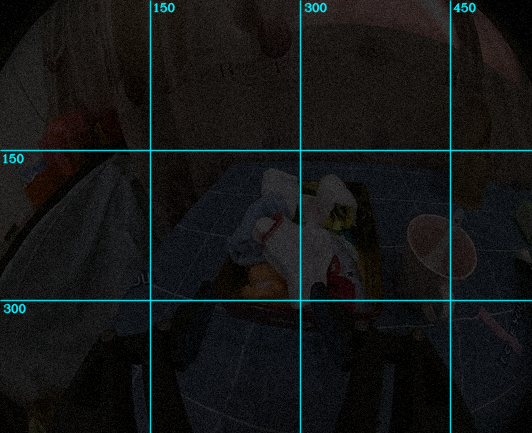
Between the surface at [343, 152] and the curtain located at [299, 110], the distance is 15.5 cm.
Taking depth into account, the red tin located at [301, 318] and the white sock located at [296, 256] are 6.2 cm apart.
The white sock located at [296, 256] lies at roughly 17.8 cm from the camera.
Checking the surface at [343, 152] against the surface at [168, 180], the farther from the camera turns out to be the surface at [168, 180].
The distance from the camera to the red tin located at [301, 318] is 18.2 cm.
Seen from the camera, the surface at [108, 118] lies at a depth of 50.1 cm.
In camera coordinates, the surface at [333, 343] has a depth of 7.2 cm.
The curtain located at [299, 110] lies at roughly 43.1 cm from the camera.
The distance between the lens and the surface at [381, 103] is 35.3 cm.
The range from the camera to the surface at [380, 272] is 18.4 cm.
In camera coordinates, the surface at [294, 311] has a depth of 17.8 cm.
